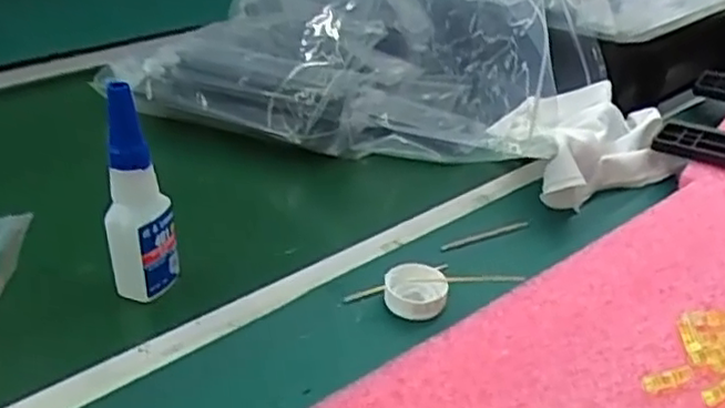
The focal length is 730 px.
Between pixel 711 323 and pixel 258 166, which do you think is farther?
pixel 258 166

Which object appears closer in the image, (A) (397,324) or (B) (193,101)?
(A) (397,324)

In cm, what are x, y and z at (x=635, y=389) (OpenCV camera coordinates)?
(10.8, 7.3, 29.0)

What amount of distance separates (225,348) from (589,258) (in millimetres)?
182

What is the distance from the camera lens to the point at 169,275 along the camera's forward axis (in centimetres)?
38.8

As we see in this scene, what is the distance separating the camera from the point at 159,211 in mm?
370

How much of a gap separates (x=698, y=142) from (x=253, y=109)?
0.31m

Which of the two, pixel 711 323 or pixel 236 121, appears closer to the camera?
pixel 711 323

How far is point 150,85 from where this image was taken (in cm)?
58.3

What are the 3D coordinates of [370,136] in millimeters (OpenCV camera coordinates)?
(6, -48, 528)

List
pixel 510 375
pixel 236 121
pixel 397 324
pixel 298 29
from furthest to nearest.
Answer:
pixel 298 29, pixel 236 121, pixel 397 324, pixel 510 375

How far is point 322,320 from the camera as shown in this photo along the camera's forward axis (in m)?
0.35

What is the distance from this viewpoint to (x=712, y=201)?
41.7 centimetres

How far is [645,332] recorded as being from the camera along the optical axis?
1.045 ft

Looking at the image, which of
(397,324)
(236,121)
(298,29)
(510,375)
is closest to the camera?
(510,375)

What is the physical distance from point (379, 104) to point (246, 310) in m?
0.23

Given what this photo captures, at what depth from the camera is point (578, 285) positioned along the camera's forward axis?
348mm

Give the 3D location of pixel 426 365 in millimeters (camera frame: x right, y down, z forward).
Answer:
(26, 65, 297)

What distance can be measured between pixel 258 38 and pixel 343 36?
79 mm

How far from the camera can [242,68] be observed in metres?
0.55

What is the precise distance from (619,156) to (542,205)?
2.68 inches

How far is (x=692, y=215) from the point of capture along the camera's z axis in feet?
1.32

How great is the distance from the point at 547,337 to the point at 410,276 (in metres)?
0.08
